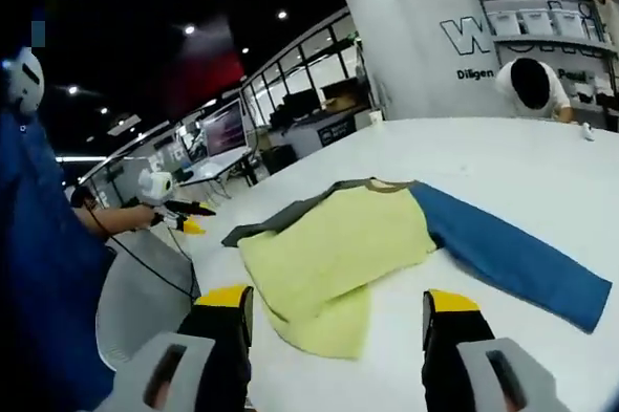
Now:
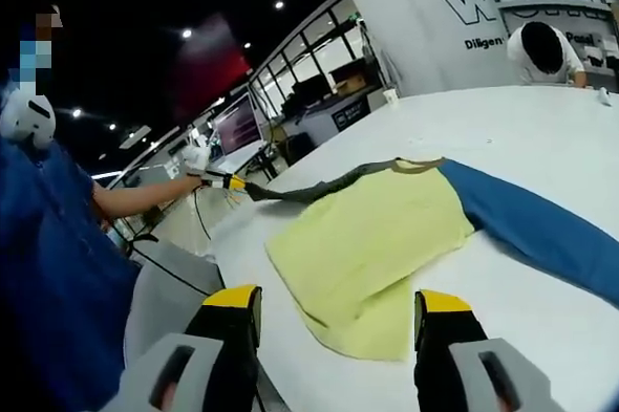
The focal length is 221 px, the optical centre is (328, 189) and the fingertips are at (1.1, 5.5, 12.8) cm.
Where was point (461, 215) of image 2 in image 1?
[425, 234]
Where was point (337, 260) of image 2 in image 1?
[304, 265]
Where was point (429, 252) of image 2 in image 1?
[390, 264]
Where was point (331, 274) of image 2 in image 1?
[297, 276]
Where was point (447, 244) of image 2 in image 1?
[408, 259]
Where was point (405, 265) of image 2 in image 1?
[367, 275]
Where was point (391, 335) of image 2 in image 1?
[348, 335]
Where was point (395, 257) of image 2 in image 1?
[357, 266]
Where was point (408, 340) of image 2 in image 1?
[364, 340]
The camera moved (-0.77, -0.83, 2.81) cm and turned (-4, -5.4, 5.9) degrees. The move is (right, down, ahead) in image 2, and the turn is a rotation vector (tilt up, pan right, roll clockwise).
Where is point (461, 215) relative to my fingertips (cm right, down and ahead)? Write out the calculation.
In image 1: (425, 234)
Lens distortion: too large to triangulate
Estimated depth ≈ 28.2 cm
Right of the camera ≈ 19.5 cm
Down from the camera ≈ 3.8 cm
From the fingertips = (right, down, depth) - fingertips = (19.5, 3.8, 28.2) - (1.1, 5.5, 12.8) = (18.4, -1.7, 15.4) cm
Between the fingers? no
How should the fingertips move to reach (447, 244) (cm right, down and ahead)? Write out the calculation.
In image 1: (408, 259)
Lens distortion: too large to triangulate
Estimated depth ≈ 25.4 cm
Right of the camera ≈ 15.6 cm
Down from the camera ≈ 7.2 cm
From the fingertips = (right, down, depth) - fingertips = (15.6, 7.2, 25.4) - (1.1, 5.5, 12.8) = (14.5, 1.7, 12.6) cm
Between the fingers? no
